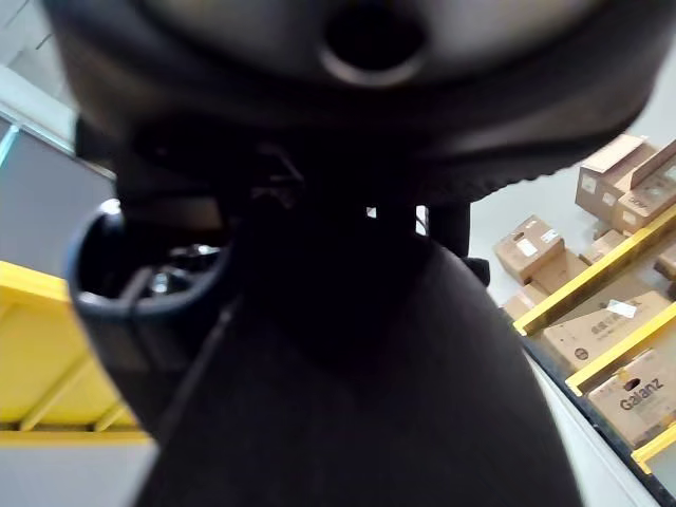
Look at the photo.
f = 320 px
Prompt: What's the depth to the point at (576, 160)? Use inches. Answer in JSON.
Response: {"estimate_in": 2.4}

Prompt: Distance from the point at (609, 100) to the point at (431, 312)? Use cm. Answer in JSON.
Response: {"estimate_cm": 4.6}

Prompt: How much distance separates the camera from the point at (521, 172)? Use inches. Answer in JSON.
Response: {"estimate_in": 2.4}

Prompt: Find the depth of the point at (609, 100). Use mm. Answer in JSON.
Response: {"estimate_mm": 52}

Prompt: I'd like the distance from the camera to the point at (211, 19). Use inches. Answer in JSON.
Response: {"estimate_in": 1.6}

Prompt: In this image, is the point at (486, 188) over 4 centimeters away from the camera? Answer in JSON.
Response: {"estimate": true}

